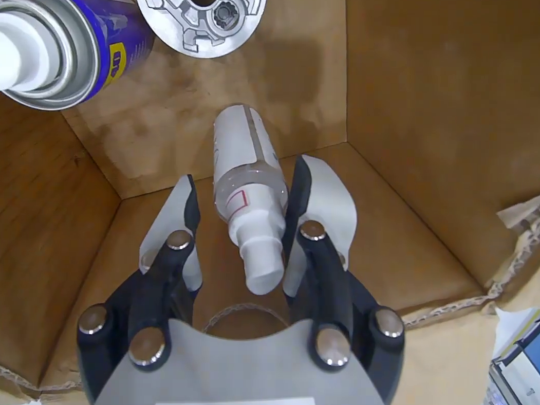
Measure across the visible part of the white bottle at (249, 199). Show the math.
Physical span ≈ 3.1 cm
Endpoints: (217, 210), (286, 187)
Span in the image = √((286 − 217)² + (210 − 187)²) = 73 px
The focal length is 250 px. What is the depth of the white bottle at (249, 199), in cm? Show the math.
Depth = focal length × physical span ÷ span in the image = 250 × 3.1 ÷ 73 = 10.6 cm
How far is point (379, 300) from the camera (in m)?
0.117
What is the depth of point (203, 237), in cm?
17.9
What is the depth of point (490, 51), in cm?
8.2
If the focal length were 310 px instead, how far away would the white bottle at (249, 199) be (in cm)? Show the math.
Depth = focal length × physical span ÷ span in the image = 310 × 3.1 ÷ 73 = 13.2 cm
